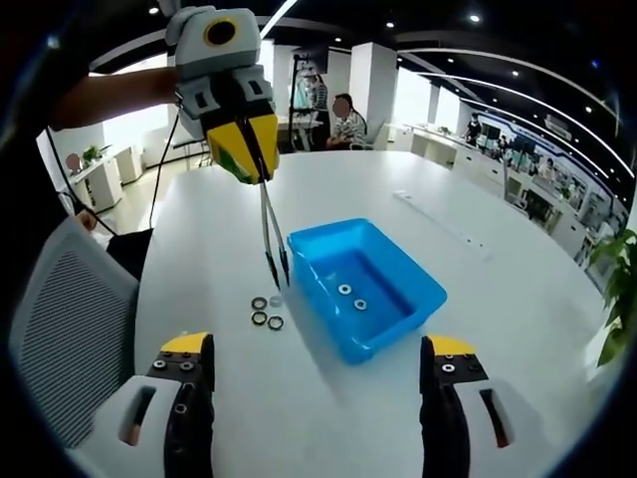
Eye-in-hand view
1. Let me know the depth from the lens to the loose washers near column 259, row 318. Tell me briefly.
Approximately 21.7 cm.
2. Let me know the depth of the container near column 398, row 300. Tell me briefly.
Approximately 24.4 cm.
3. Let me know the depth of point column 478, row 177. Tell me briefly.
Approximately 185.2 cm.
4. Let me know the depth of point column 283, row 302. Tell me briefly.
Approximately 23.9 cm.
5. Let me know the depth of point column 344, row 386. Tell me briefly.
Approximately 16.2 cm.
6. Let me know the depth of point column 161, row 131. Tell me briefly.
Approximately 280.1 cm.
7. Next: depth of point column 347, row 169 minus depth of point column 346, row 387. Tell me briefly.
It's 49.4 cm farther away.
